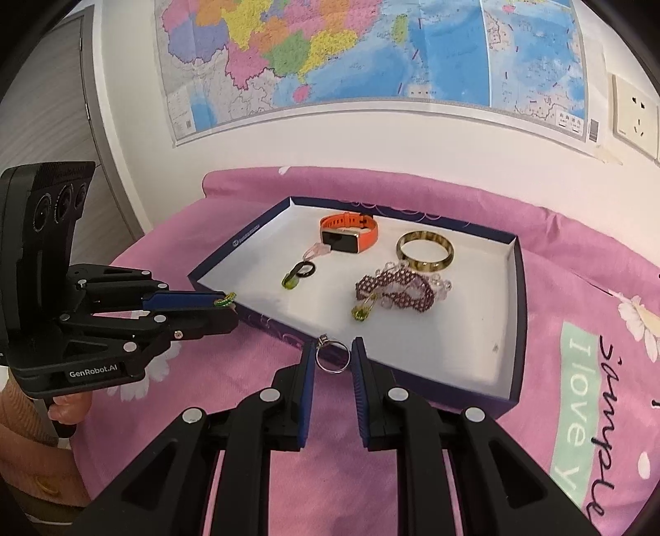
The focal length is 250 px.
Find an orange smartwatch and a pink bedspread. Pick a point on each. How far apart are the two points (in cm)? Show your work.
Orange smartwatch: at (340, 233), depth ≈ 25.9 cm
Pink bedspread: at (326, 497), depth ≈ 10.9 cm
Difference in the image plane ≈ 17.8 cm
Depth difference = 25.9 - 10.9 = 15.0 cm
Straight-line distance = √(difference in the image plane² + depth difference²) = √(17.8² + 15.0²) = 23.3 cm
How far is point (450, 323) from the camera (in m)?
0.19
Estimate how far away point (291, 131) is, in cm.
37.8
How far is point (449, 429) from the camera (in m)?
0.07
